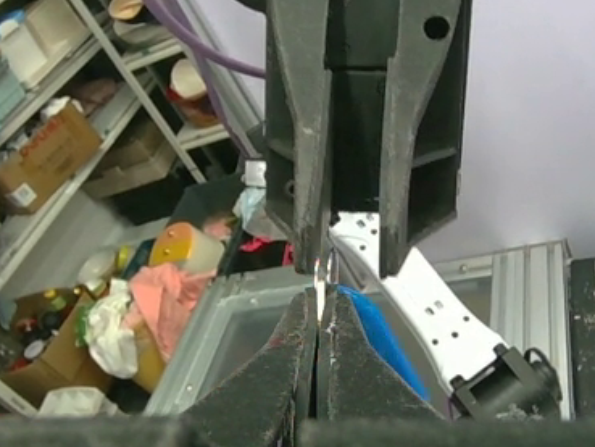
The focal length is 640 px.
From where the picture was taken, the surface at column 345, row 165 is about 21.9 cm away.
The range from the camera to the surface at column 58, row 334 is 205.9 cm.
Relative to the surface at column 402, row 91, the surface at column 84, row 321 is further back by 191.7 cm.
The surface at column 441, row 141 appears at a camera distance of 21.3 cm.
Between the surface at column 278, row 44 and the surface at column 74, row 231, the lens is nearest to the surface at column 278, row 44.
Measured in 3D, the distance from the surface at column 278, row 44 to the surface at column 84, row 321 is 204.9 cm.
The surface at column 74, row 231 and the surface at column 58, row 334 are 83.6 cm apart.
